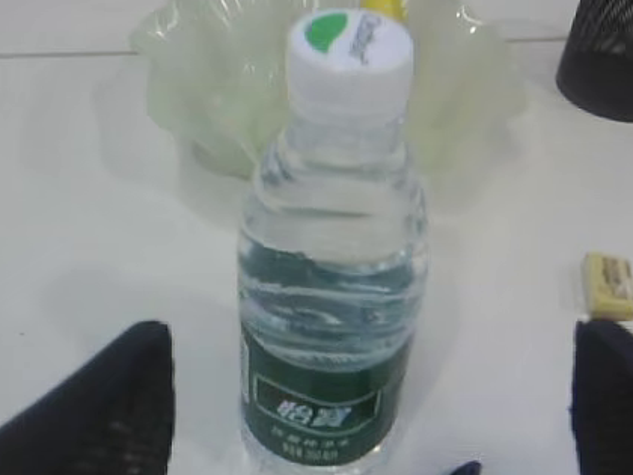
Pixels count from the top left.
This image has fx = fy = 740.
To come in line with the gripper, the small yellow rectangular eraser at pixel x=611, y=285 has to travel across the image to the left.
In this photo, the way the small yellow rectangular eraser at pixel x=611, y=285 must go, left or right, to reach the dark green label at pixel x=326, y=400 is left.
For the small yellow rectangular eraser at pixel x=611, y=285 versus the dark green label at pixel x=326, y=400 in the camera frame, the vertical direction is up.
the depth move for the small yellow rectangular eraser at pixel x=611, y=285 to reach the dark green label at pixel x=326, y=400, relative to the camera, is closer
